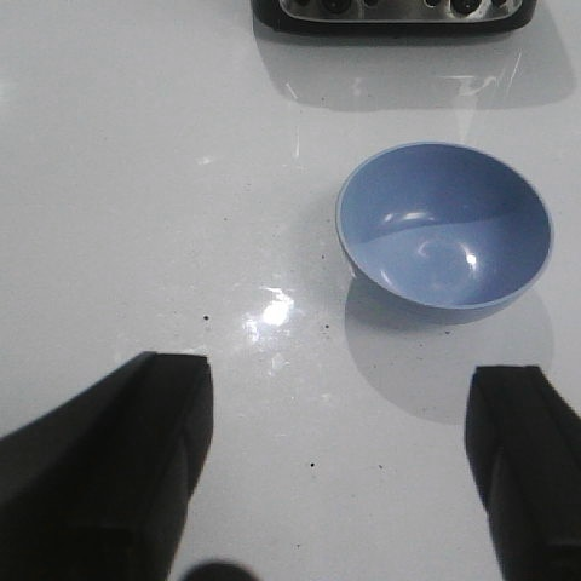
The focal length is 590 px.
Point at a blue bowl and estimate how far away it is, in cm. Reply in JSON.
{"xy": [441, 224], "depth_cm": 43.2}
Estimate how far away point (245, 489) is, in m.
0.324
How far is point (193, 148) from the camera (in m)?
0.474
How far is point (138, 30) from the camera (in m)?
0.563
